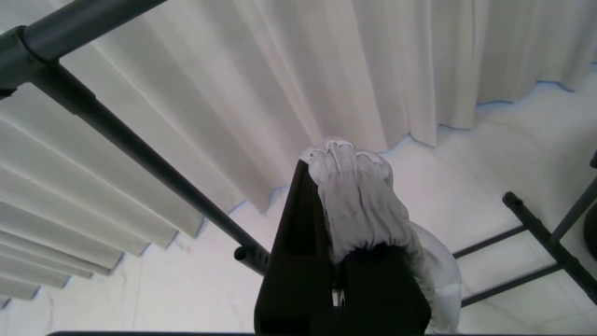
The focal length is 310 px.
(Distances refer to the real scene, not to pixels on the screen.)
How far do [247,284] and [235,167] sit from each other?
0.499m

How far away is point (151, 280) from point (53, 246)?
451 millimetres

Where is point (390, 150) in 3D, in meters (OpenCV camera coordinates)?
(0.435, -0.086, 1.396)

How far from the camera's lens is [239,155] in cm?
125.7

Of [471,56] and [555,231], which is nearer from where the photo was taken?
[555,231]

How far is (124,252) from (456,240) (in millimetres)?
1592

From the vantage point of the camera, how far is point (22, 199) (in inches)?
44.65

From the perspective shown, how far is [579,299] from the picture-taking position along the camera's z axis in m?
0.885

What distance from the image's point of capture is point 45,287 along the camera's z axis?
5.497 ft

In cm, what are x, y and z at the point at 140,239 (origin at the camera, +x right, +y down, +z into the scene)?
(-78.0, 35.1, 149.8)

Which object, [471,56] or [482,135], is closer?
[471,56]

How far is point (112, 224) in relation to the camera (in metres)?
1.353

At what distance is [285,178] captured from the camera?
4.676 ft

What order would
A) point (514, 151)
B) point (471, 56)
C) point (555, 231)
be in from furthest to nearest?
point (514, 151)
point (471, 56)
point (555, 231)

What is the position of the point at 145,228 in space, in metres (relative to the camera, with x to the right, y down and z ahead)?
(-0.709, 0.278, 1.414)

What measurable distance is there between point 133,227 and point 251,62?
3.097 feet

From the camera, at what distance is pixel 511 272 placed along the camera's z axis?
98.0 centimetres

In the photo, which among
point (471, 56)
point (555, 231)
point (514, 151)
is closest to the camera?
point (555, 231)

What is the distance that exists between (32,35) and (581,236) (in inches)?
53.99

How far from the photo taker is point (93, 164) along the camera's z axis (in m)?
1.084

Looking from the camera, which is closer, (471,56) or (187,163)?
(471,56)

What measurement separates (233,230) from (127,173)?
89.9cm

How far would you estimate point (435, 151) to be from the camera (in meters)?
1.318
